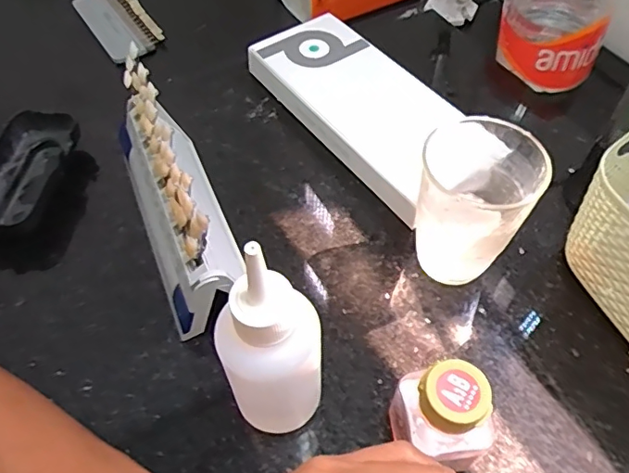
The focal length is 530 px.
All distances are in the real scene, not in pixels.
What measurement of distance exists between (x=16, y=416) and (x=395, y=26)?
0.463 metres

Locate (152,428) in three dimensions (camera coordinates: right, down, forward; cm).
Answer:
(-9.0, 10.6, 29.5)

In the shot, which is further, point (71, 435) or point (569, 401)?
point (569, 401)

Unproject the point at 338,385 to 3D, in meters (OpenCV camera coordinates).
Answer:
(0.014, 0.086, 0.306)

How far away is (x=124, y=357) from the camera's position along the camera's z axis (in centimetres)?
31.7

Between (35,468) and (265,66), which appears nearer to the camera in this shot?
(35,468)

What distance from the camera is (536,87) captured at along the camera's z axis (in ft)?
1.565

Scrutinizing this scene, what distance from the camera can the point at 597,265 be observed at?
317mm

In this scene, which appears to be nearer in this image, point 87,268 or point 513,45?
point 87,268

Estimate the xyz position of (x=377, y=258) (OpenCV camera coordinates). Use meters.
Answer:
(0.043, 0.015, 0.358)

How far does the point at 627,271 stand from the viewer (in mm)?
294

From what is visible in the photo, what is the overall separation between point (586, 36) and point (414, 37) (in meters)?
0.164

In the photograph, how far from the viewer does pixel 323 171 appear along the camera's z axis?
40.2 centimetres

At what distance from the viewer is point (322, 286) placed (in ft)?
1.122

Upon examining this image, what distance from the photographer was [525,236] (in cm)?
36.6

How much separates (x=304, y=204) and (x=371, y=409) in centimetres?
15.2

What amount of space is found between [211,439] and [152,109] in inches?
7.66

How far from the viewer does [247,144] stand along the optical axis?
1.389 feet

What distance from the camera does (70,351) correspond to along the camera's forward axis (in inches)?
12.68

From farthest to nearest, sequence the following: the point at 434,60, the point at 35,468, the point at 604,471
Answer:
the point at 434,60, the point at 604,471, the point at 35,468

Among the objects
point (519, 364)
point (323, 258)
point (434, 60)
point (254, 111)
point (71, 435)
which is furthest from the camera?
point (434, 60)

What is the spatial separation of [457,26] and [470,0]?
2.7 cm

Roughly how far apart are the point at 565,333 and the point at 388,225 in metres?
0.132
